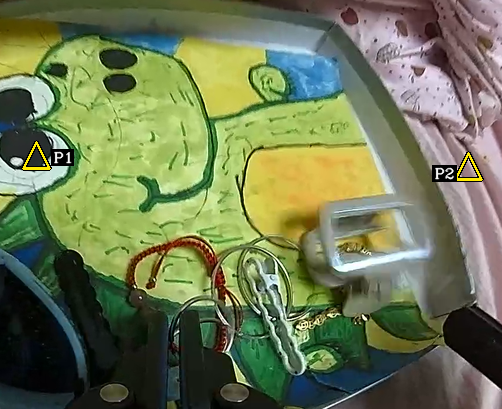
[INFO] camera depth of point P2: 0.312 m
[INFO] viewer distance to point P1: 0.156 m
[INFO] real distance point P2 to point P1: 0.364 m
